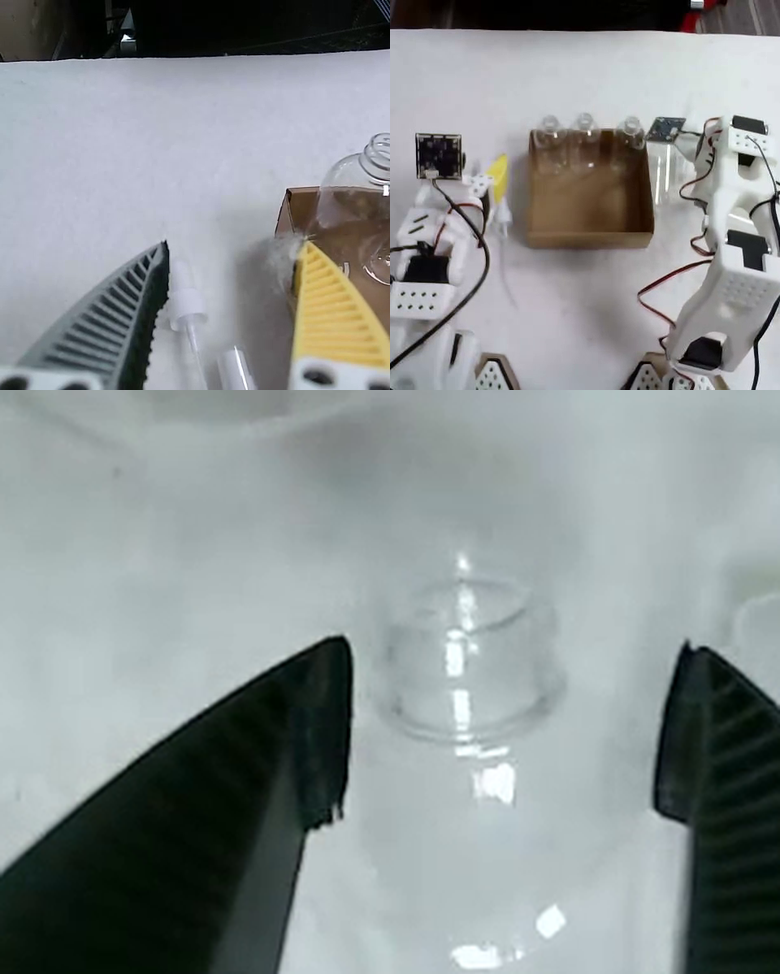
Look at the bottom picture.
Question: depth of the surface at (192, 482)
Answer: Around 0.141 m.

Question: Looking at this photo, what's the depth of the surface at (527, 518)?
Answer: Looks like 0.144 m.

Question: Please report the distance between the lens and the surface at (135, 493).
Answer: It's about 0.141 m away.

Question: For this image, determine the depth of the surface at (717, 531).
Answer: I'd say 0.145 m.

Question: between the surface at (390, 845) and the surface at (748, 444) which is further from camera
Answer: I'd go with the surface at (390, 845).

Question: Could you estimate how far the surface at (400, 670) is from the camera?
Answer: It's roughly 0.157 m from the lens.

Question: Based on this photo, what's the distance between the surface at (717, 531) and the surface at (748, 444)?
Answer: It comes to 0.012 m.

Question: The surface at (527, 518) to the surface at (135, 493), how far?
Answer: 0.049 m or so.

